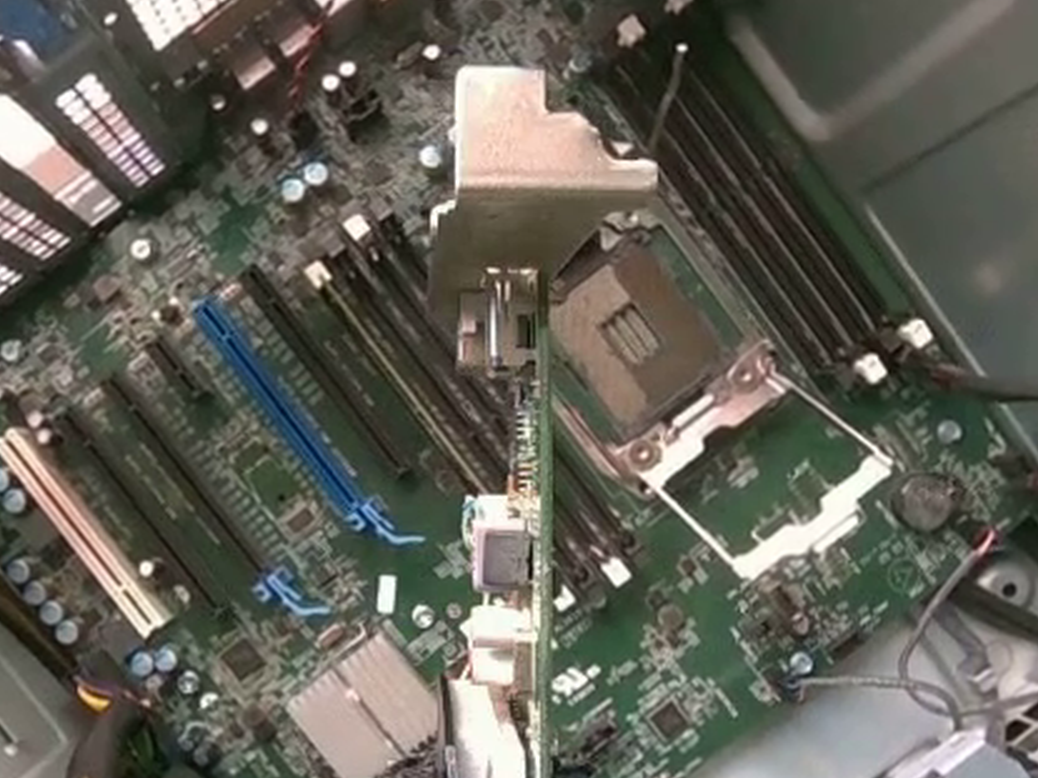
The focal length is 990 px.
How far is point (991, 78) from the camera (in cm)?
26.2
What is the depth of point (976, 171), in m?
0.29
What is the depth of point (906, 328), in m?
0.34
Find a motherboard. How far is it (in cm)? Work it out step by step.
Location: (223, 451)
Opposite edges: (212, 112), (724, 746)
Size in pixels = sqrt((724 - 212)^2 + (746 - 112)^2) = 815 px
Physical size ≈ 29.3 cm
Distance = focal length * physical size / size in pixels = 990 * 29.3 / 815 = 35.6 cm
